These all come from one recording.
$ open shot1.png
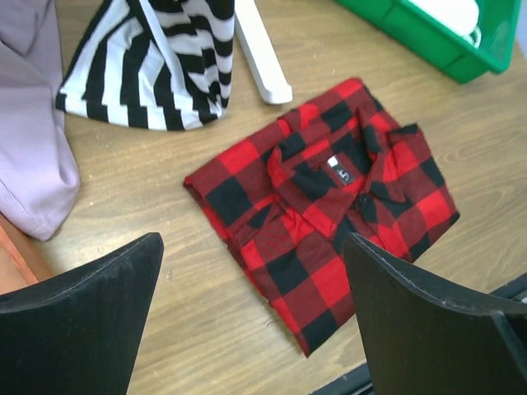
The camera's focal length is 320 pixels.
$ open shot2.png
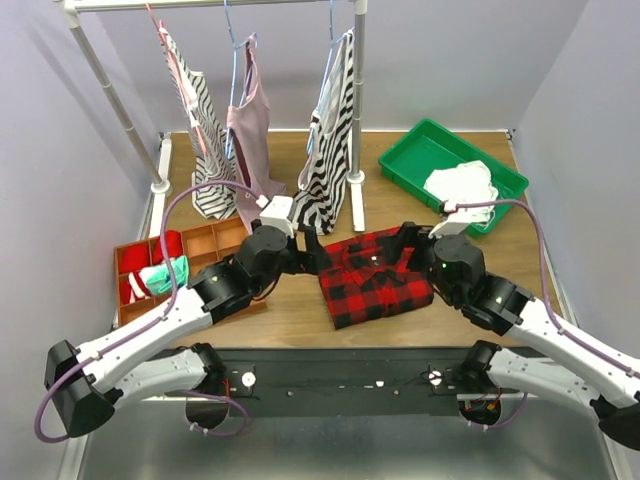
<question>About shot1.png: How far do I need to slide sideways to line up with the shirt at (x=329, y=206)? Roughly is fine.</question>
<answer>right 76 millimetres</answer>
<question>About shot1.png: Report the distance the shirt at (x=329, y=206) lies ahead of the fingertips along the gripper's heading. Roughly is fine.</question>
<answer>139 millimetres</answer>
